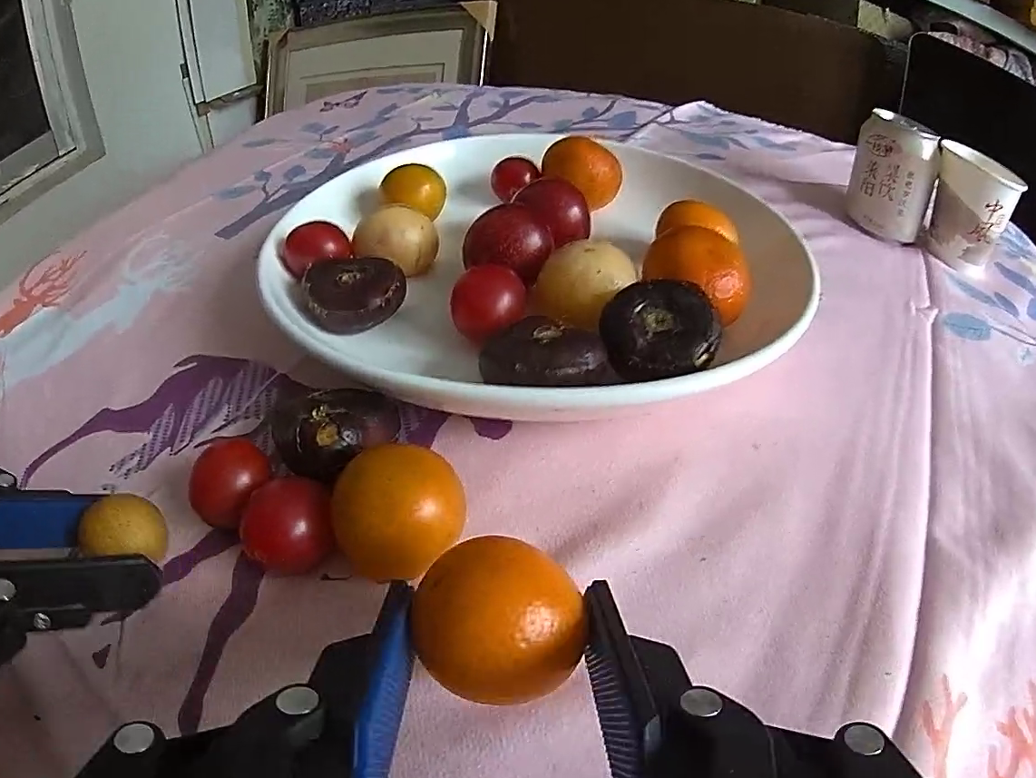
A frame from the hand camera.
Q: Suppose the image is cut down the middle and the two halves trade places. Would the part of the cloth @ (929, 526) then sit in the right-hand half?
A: No
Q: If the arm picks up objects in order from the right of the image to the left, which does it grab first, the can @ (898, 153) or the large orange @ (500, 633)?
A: The can
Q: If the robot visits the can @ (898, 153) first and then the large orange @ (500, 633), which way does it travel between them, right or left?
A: Left
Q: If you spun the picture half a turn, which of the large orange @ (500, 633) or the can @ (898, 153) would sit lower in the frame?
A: The can
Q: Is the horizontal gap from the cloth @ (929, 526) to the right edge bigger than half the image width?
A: No
